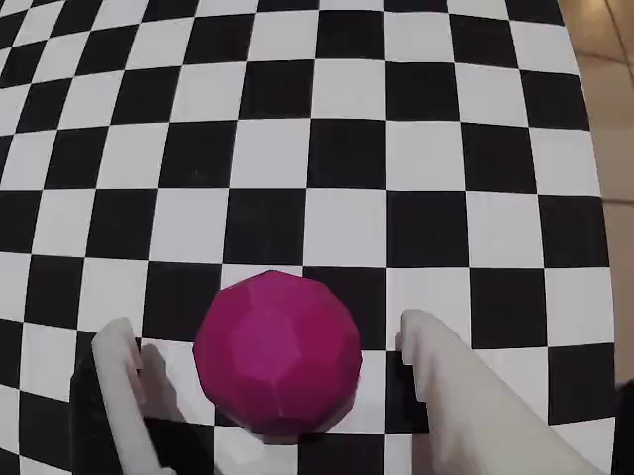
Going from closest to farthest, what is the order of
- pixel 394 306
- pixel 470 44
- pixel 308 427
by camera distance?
pixel 308 427 → pixel 394 306 → pixel 470 44

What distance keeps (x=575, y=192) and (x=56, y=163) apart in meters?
0.150

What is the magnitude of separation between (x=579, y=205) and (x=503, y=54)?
0.052m

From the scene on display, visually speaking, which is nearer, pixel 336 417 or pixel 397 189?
pixel 336 417

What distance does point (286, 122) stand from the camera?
14.3 centimetres

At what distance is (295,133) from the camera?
14.2 centimetres

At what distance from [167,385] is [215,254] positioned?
0.035 meters

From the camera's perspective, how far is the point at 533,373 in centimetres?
12.4

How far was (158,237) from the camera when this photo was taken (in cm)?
13.2

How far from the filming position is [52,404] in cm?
11.7

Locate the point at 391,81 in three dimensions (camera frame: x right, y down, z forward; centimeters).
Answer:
(1.0, -4.3, 14.8)

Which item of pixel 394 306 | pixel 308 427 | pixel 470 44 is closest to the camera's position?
pixel 308 427

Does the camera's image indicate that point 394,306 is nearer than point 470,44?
Yes

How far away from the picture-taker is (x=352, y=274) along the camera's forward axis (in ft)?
0.429

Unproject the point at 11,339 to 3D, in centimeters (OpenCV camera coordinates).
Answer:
(-9.8, 3.0, 12.1)

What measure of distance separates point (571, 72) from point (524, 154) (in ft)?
0.122

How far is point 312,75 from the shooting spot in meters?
0.148

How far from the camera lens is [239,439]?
11.7 centimetres

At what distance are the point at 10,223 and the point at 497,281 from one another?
14.0 cm

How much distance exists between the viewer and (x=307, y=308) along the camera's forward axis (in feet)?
0.333

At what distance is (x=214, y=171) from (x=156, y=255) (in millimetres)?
27

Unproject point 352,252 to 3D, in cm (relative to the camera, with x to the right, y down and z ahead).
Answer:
(-0.1, 0.5, 13.2)
